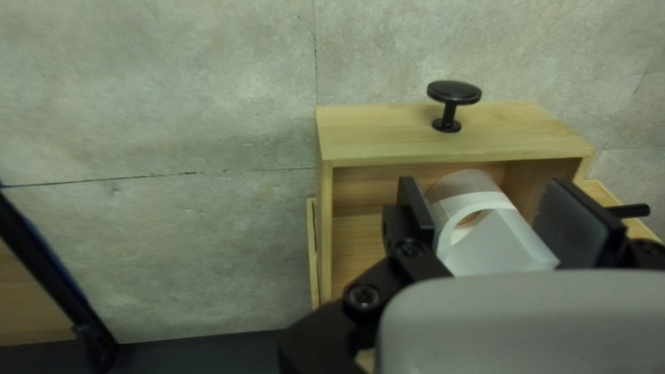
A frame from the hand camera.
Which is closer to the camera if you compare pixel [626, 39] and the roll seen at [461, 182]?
the roll seen at [461, 182]
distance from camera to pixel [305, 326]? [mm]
around 97 millimetres
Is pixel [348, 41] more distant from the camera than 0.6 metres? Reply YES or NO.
NO
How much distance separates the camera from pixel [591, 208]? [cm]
around 12.7 centimetres
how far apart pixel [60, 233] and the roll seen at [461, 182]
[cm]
around 41.5 centimetres
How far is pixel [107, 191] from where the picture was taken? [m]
around 0.372 metres
